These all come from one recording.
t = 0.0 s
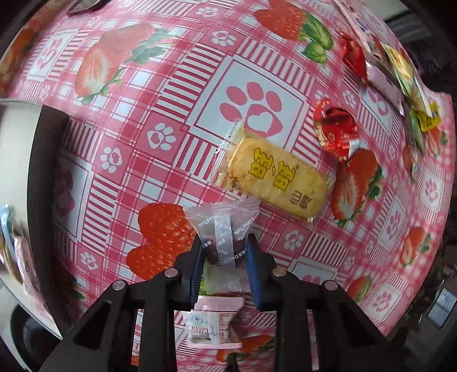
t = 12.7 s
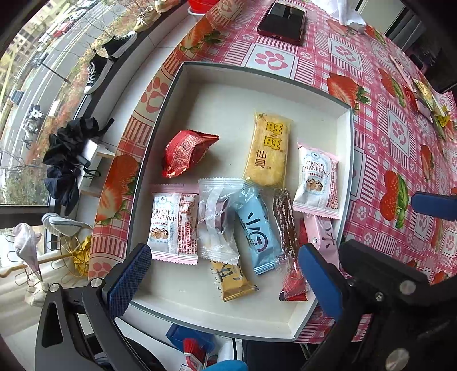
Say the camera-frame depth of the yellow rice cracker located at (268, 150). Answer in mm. Its depth is about 160 millimeters.
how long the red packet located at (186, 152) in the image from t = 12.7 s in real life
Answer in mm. Somewhere around 57 millimeters.
